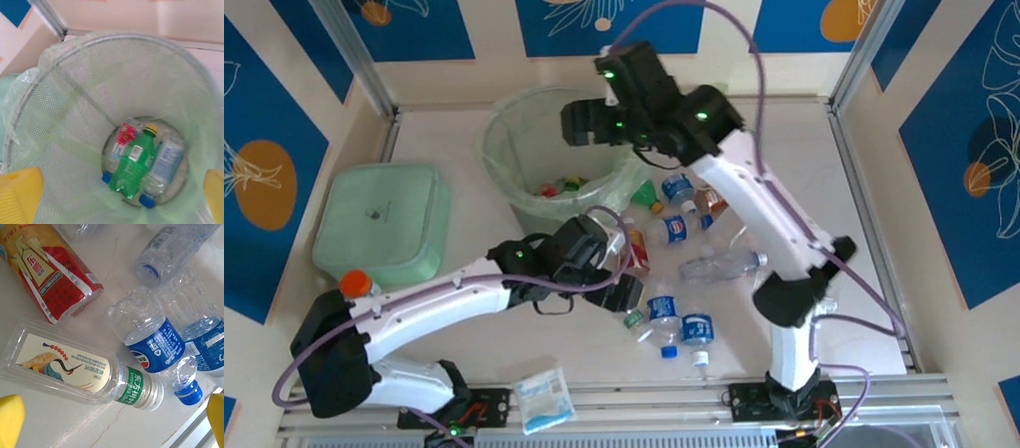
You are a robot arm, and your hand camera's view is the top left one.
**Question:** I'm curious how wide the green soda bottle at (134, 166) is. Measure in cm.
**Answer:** About 6.0 centimetres.

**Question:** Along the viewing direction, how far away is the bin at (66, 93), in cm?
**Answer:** About 28.7 centimetres.

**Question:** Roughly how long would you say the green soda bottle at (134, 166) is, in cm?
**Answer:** About 15.1 centimetres.

